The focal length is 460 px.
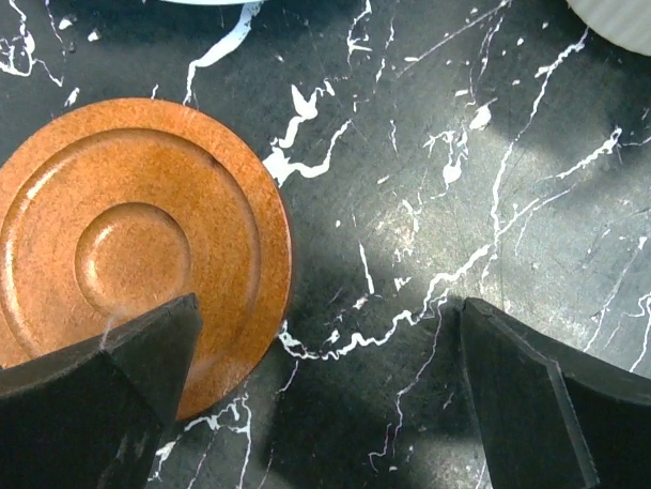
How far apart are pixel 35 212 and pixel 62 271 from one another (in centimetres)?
2.2

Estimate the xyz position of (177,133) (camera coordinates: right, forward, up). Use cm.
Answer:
(-4.9, 15.8, 3.7)

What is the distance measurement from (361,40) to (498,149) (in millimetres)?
62

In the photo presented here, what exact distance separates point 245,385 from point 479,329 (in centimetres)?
8.2

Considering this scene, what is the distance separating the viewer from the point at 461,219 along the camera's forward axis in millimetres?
158

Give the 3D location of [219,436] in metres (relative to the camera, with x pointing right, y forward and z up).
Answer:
(-0.036, 0.160, -0.066)

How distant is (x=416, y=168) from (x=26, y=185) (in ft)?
0.439

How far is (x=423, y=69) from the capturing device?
0.163 metres

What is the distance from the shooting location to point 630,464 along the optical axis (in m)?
0.058

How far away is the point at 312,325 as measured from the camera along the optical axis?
0.160m

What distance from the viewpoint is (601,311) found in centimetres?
15.1

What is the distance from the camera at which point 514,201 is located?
15.7 centimetres

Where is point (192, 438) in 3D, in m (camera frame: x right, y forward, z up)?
(-0.046, 0.161, -0.067)

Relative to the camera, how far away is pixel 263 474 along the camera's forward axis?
6.22 inches

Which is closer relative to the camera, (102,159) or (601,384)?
(601,384)

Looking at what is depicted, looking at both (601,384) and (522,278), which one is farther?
(522,278)

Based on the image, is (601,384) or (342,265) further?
(342,265)

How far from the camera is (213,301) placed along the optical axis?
0.156 m

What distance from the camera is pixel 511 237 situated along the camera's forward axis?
0.156m

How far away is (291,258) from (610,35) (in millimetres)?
129

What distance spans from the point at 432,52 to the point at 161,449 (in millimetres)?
168
